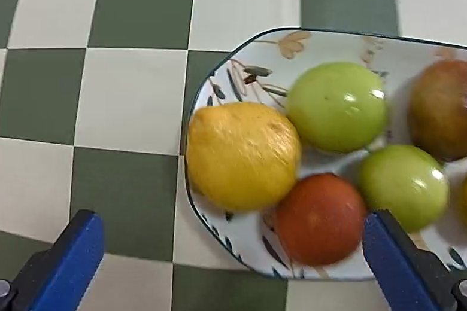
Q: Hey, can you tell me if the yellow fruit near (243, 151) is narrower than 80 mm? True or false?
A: true
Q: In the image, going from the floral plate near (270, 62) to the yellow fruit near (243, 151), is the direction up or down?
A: down
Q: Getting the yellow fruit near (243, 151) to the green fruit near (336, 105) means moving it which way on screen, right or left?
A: right
